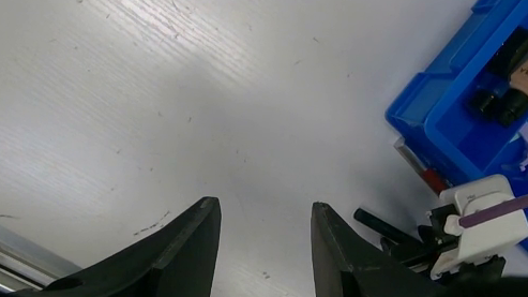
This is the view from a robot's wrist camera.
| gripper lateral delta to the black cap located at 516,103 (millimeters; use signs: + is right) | 209 |
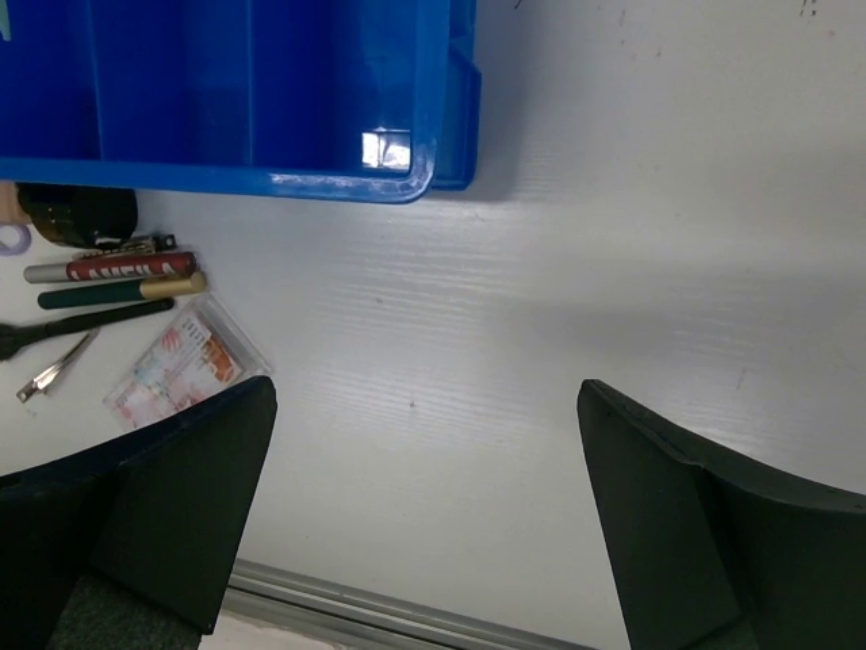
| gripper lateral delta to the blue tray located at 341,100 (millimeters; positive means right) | -49 |
